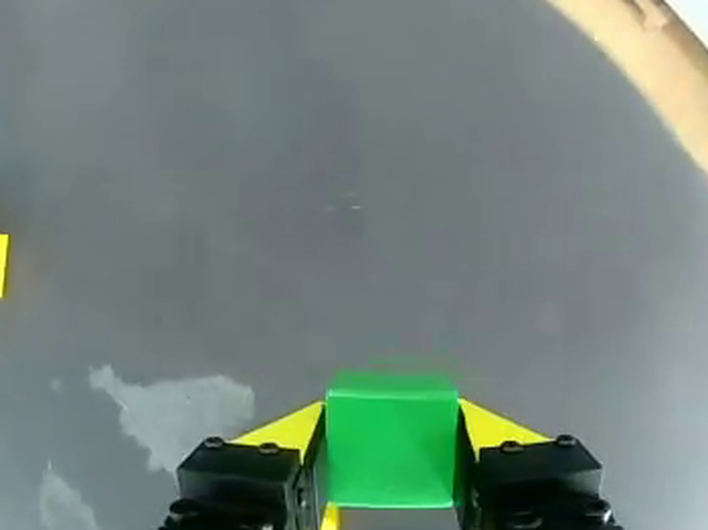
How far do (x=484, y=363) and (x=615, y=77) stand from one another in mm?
143

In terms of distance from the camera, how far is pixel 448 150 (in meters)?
0.157

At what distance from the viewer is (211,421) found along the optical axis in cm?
15.6

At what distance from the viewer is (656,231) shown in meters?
0.156

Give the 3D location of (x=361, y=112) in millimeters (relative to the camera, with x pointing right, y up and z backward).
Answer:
(2, 59, -158)

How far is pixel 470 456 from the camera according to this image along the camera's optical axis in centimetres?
8.5

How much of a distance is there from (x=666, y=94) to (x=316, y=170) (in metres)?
1.248

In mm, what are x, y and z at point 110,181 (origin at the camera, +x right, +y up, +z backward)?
(-105, 34, -158)

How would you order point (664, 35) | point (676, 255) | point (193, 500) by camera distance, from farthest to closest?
point (664, 35), point (676, 255), point (193, 500)

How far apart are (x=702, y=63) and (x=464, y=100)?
137.6cm

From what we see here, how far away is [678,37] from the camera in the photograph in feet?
2.923

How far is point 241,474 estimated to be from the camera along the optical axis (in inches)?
2.86

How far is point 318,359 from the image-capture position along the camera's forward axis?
0.156 meters

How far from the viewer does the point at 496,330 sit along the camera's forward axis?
0.511 feet

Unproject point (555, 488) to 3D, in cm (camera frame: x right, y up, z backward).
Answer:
(3.7, -4.3, -6.7)

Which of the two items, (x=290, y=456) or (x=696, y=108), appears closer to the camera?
(x=290, y=456)

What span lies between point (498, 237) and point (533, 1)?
0.115 meters

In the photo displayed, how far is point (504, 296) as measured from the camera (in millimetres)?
156

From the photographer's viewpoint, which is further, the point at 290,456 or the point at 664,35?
the point at 664,35

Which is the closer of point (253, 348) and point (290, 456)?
point (290, 456)

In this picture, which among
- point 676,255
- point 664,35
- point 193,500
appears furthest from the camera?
point 664,35

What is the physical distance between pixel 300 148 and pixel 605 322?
0.143m

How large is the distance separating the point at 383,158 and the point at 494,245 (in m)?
0.054
